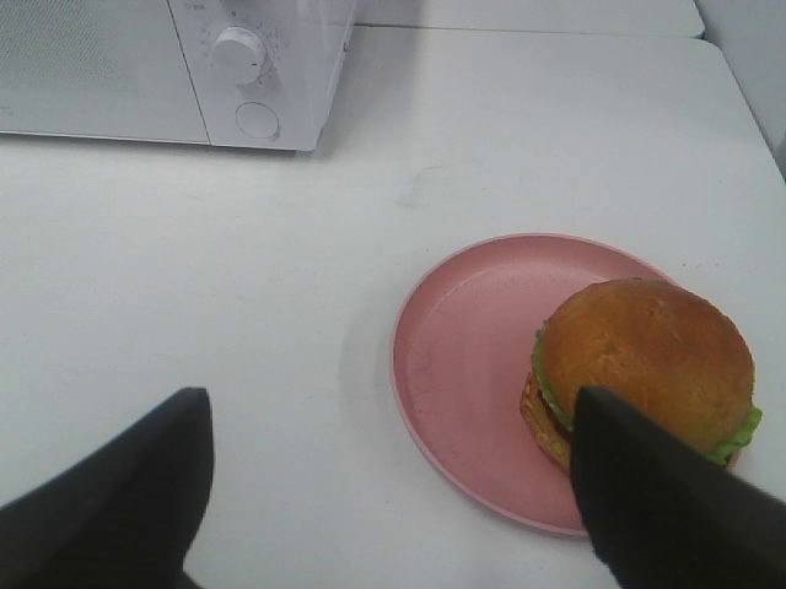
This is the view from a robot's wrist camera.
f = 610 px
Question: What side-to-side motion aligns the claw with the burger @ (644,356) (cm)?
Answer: 11.7 centimeters right

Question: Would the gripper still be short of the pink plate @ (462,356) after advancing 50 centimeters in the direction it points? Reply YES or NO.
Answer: NO

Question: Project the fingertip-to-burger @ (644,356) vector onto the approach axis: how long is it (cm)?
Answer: About 14.3 centimeters

